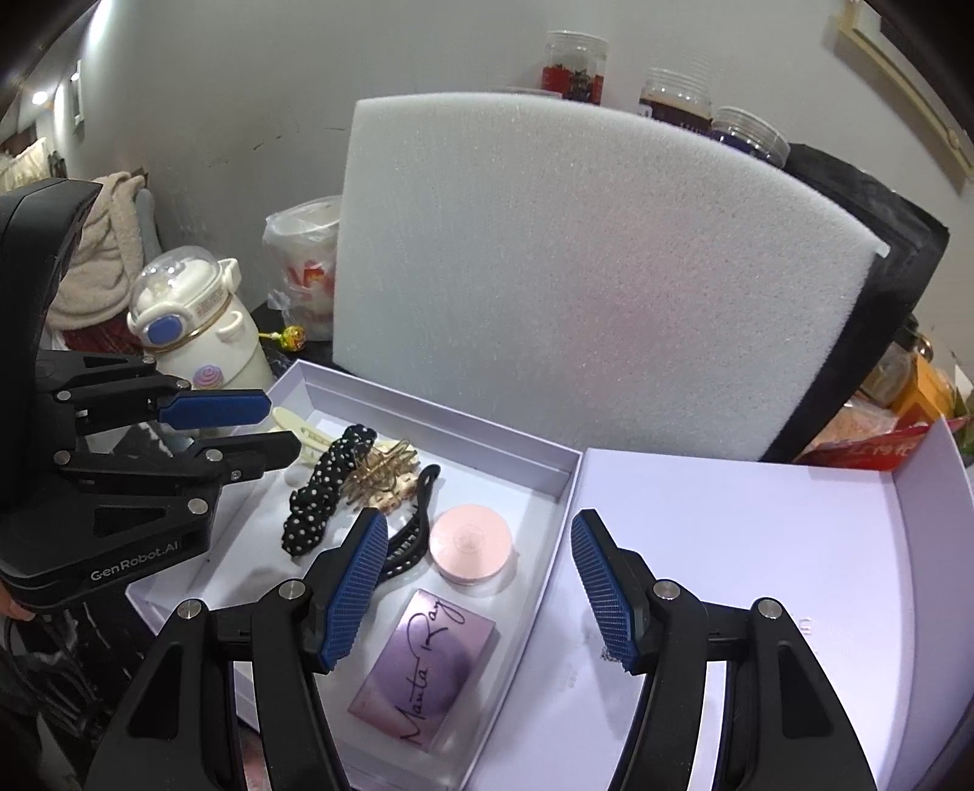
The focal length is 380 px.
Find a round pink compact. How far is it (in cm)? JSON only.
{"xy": [469, 542], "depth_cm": 21.6}
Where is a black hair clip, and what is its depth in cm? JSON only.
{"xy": [411, 530], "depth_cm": 22.5}
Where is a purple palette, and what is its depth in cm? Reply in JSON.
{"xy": [427, 665], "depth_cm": 17.0}
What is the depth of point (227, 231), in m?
0.619
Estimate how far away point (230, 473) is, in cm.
11.7
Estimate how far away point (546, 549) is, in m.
0.229
